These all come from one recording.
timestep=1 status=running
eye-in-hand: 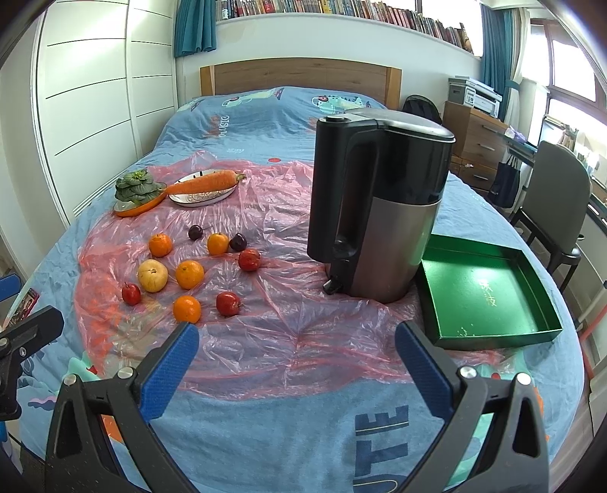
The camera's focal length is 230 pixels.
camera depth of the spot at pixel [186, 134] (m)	1.050
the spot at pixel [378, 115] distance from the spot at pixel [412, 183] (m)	0.075
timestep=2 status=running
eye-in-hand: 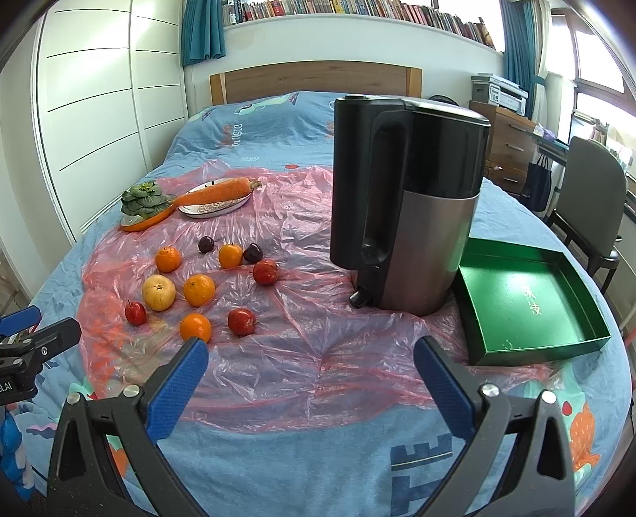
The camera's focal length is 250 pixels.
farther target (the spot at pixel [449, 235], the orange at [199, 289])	orange at [199, 289]
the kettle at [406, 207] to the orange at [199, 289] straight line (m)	0.262
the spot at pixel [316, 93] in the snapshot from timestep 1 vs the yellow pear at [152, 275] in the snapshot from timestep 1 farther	spot at pixel [316, 93] in the snapshot from timestep 1
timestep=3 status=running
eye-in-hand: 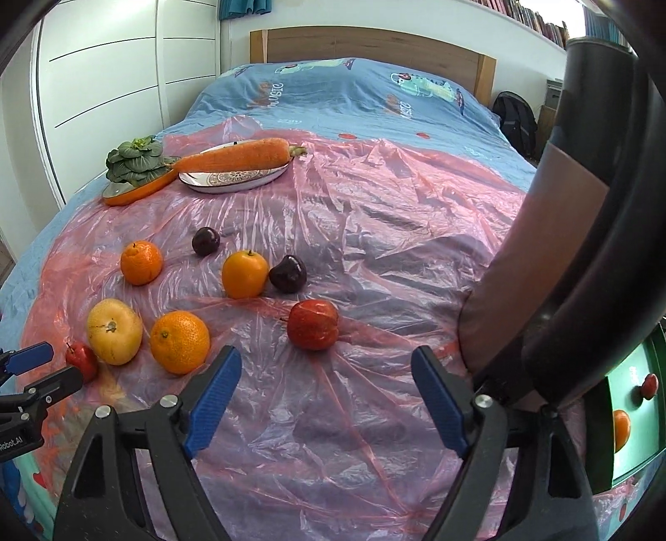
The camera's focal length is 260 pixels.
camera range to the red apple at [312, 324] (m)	0.157
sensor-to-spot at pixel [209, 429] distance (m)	0.069
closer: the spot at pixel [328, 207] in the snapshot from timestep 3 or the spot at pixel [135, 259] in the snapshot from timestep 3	spot at pixel [135, 259] in the snapshot from timestep 3
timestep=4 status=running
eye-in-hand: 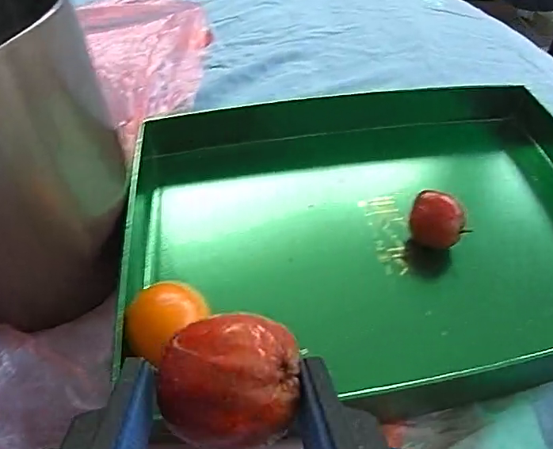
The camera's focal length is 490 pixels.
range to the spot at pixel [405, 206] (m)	0.298
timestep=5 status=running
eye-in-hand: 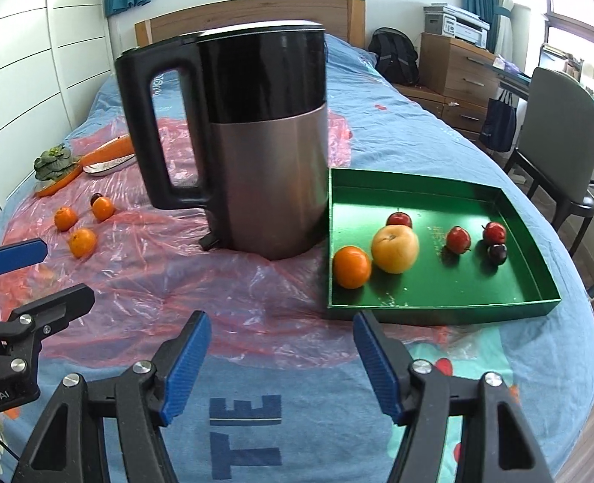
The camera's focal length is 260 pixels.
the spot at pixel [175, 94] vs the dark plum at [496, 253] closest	dark plum at [496, 253]
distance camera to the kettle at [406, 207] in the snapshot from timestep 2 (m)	0.203
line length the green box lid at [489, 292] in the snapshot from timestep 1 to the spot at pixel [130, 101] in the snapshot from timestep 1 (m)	1.834
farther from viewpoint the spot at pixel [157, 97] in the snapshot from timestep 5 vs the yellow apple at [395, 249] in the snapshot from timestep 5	spot at pixel [157, 97] in the snapshot from timestep 5
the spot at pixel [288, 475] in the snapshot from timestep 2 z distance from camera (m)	0.146
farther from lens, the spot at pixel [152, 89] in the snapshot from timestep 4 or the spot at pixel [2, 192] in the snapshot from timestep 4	spot at pixel [152, 89] in the snapshot from timestep 4
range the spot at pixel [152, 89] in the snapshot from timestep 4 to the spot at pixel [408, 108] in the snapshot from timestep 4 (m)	0.203
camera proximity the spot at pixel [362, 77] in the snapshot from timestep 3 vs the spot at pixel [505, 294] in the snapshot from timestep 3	spot at pixel [505, 294] in the snapshot from timestep 3
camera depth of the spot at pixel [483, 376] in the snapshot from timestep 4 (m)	0.187
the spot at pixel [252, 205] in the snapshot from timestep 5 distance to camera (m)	0.246
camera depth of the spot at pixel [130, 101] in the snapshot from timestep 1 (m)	0.940
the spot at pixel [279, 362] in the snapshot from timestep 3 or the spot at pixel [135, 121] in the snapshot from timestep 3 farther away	spot at pixel [135, 121] in the snapshot from timestep 3
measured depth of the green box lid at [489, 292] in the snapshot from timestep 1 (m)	0.300
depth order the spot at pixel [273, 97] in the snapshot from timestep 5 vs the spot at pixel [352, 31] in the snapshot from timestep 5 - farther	spot at pixel [352, 31] in the snapshot from timestep 5
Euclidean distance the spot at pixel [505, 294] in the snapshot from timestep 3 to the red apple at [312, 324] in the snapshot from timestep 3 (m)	0.128
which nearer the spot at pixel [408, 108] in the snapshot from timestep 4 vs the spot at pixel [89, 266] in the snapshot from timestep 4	spot at pixel [89, 266] in the snapshot from timestep 4
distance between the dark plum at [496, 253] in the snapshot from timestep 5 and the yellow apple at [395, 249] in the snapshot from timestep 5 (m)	0.155
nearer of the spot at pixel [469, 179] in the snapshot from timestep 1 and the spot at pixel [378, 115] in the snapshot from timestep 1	spot at pixel [378, 115] in the snapshot from timestep 1
